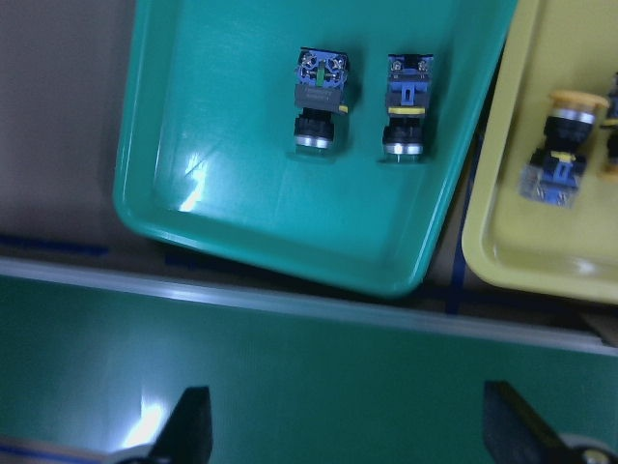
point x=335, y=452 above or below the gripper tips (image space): below
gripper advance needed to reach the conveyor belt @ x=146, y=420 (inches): 7
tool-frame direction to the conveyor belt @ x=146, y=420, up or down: down
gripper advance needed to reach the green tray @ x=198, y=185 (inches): 9
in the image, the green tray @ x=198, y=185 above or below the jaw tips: above
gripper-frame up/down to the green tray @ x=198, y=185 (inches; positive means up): 3
